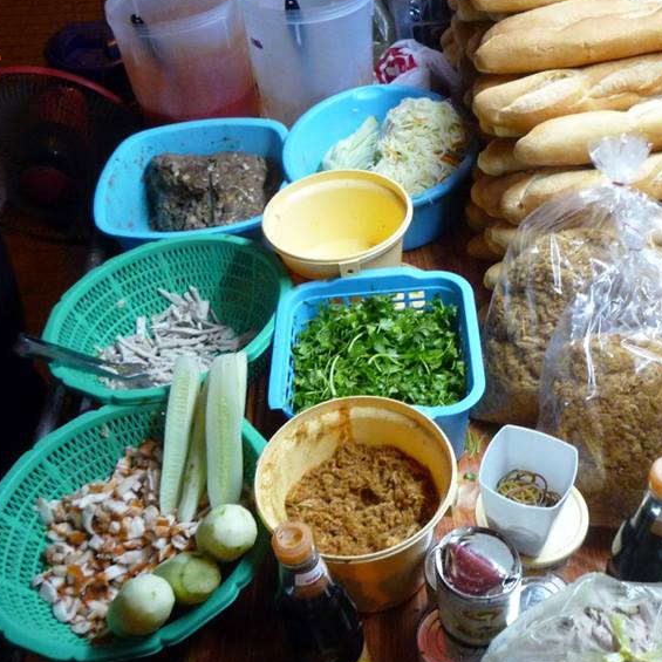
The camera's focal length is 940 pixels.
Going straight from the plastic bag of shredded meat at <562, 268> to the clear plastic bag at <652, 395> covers 18cm.
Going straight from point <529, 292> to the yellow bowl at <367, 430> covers 25cm.
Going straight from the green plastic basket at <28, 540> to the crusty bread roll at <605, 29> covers 86cm.
